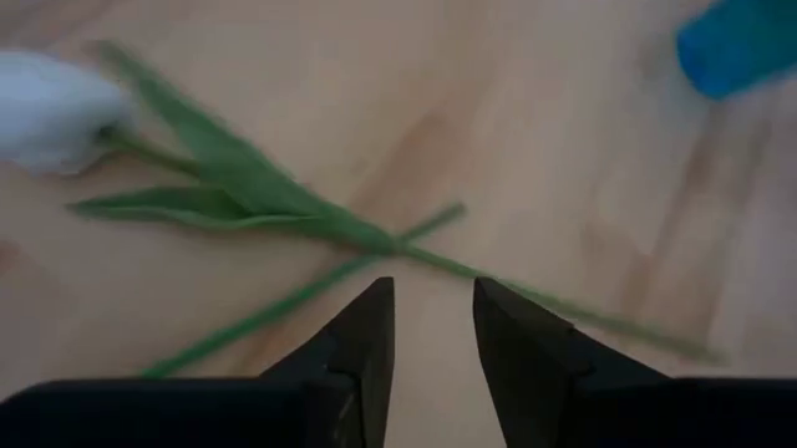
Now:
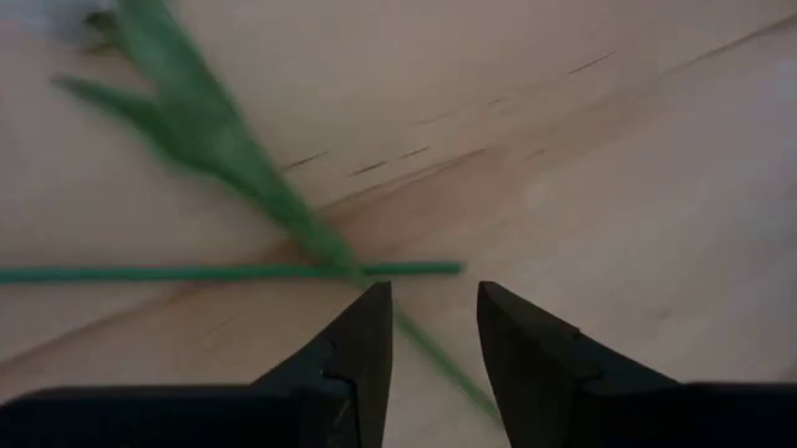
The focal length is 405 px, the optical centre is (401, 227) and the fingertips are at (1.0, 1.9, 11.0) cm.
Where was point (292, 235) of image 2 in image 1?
[335, 241]
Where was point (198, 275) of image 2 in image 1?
[277, 311]
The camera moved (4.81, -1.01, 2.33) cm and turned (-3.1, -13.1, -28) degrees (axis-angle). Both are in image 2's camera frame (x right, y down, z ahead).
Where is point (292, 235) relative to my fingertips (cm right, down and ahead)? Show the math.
Match in image 1: (335, 241)
Lens distortion: small
Corrected for the turn = (335, 241) rotated by (3.1, 13.1, 28) degrees = (431, 210)
Parallax in x = 431 − 292 = 139 px
Pixels from centre = 431 − 401 = 30 px
Depth = (focal length × move right − pixels from centre × move ahead) ÷ parallax = (405 × 4.81 − 30 × 2.33) ÷ 139 = (1948.05 − 69.9) ÷ 139 = 1878.15 ÷ 139 = 13.5 cm
Right of the camera = (x − centre x) × depth ÷ focal length = (292 − 401) × 13.5 ÷ 405 = -3.6 cm
Down from the camera = (y − centre y) × depth ÷ focal length = (235 − 227) × 13.5 ÷ 405 = 0.3 cm
Offset = (right, down, depth) − fingertips = (-3.6, 0.3, 13.5) − (1.0, 1.9, 11.0) = (-4.6, -1.6, 2.5) cm
Between the fingers? no
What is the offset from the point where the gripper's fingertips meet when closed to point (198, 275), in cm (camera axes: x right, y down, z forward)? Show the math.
Match in image 1: (277, 311)
Lens distortion: small
Corrected for the turn = (277, 311) rotated by (3.1, 13.1, 28) degrees = (352, 243)
Parallax in x = 352 − 198 = 154 px
Pixels from centre = 352 − 401 = -49 px
Depth = (focal length × move right − pixels from centre × move ahead) ÷ parallax = (405 × 4.81 − (-49) × 2.33) ÷ 154 = (1948.05 − (-114.17)) ÷ 154 = 2062.22 ÷ 154 = 13.4 cm
Right of the camera = (x − centre x) × depth ÷ focal length = (198 − 401) × 13.4 ÷ 405 = -6.7 cm
Down from the camera = (y − centre y) × depth ÷ focal length = (275 − 227) × 13.4 ÷ 405 = 1.6 cm
Offset = (right, down, depth) − fingertips = (-6.7, 1.6, 13.4) − (1.0, 1.9, 11.0) = (-7.7, -0.3, 2.4) cm
Between the fingers? no
